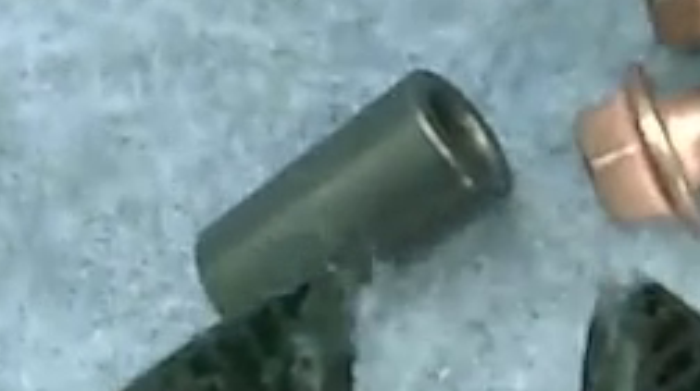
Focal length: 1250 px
Prompt: What does the dark sleeve measure across? Measure in inches.
Response: 0.6 in

Prompt: how long is the dark sleeve actually, not in the image
A: 3.3 in
B: 1.5 in
Response: B

Prompt: what is distance of the dark sleeve to the camera
A: 11.0 in
B: 5.4 in
Response: B

